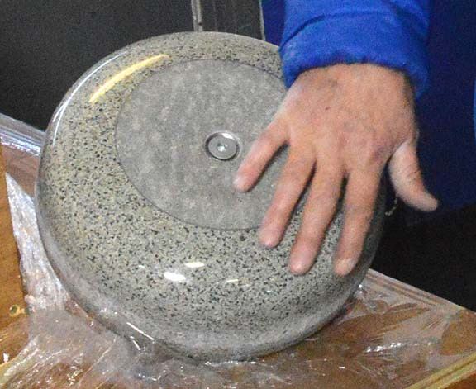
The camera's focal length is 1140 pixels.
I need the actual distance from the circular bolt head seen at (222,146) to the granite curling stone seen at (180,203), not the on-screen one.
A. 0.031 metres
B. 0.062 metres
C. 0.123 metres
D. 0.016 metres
B
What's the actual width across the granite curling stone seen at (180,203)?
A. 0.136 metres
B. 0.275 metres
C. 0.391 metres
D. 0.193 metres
B
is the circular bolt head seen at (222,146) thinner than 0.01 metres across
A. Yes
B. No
B
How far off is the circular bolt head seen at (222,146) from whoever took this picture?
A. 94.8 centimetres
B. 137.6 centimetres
A
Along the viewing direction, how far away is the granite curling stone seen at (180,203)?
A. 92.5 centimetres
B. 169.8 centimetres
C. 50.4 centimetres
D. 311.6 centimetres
A
